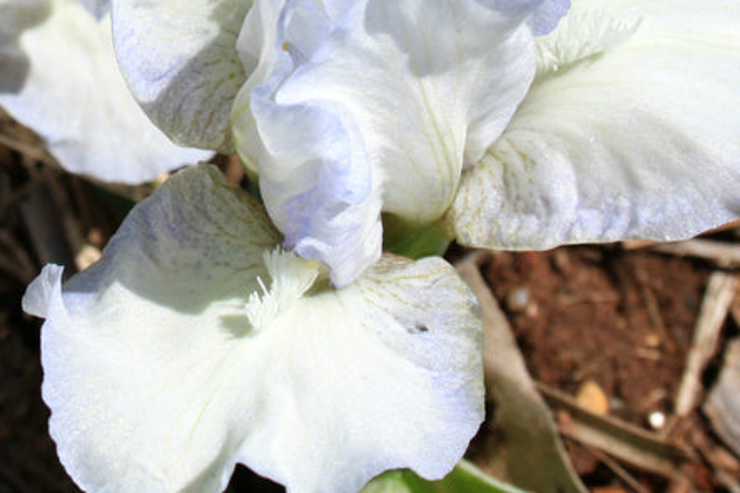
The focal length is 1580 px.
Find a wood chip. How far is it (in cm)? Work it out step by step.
Position in the image: (615, 437)
Edges: (538, 388), (679, 468)
Apparent size = √((679 - 538)² + (468 - 388)²) = 162 px
True size ≈ 2.5 cm
Distance from the camera = focal length · true size / apparent size = 1580 · 2.5 / 162 = 24.4 cm
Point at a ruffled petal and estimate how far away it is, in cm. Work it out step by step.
Position in the image: (249, 360)
Edges: (42, 343), (480, 383)
Apparent size = √((480 - 42)² + (383 - 343)²) = 440 px
True size ≈ 4.7 cm
Distance from the camera = focal length · true size / apparent size = 1580 · 4.7 / 440 = 16.9 cm
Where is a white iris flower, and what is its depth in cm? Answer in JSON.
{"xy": [388, 114], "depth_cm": 17.0}
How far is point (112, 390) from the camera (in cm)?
16.5
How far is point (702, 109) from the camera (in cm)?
18.1
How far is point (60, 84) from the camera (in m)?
0.224
